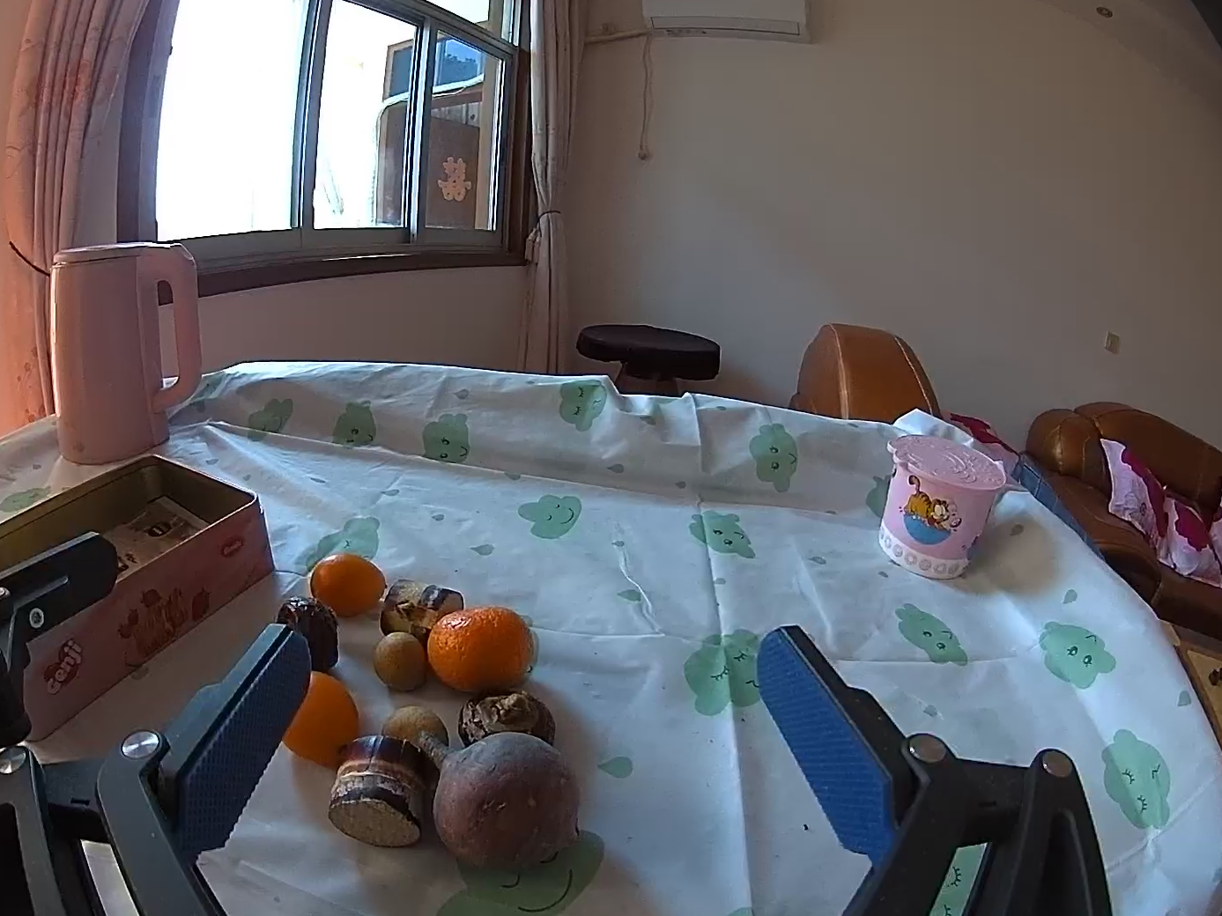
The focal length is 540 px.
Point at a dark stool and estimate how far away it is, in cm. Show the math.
Pixel: (655, 357)
Edge pixels: (583, 356), (719, 364)
Size in pixels = √((719 - 583)² + (364 - 356)²) = 136 px
Real size ≈ 54.4 cm
Depth = focal length × real size / size in pixels = 540 × 54.4 / 136 = 216.0 cm
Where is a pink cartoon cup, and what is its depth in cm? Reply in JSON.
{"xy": [944, 488], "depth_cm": 29.7}
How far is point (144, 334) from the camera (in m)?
0.422
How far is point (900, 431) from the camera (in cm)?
45.3
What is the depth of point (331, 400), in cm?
49.7
